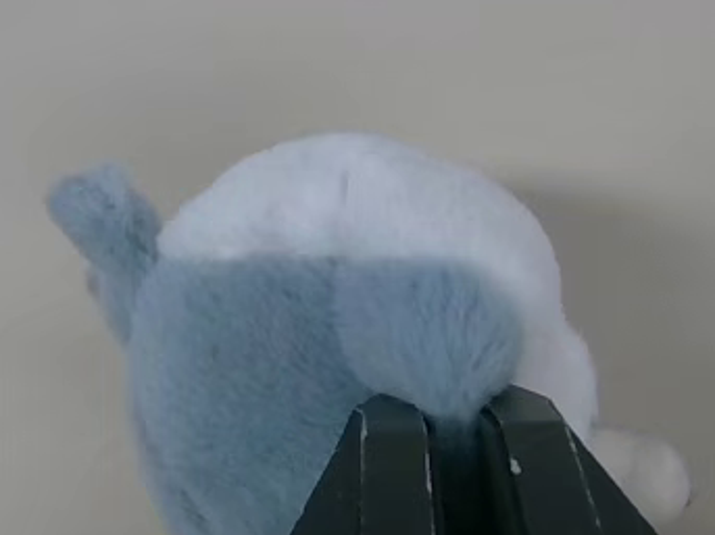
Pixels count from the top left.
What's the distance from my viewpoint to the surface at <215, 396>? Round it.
~10 centimeters
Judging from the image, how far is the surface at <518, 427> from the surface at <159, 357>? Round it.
~5 centimeters
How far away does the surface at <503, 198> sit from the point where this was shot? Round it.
~11 centimeters
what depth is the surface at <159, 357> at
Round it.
~11 centimeters
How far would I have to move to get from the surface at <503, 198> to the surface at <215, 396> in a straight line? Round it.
~5 centimeters
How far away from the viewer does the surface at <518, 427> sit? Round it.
~8 centimeters
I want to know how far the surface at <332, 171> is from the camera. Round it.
~11 centimeters
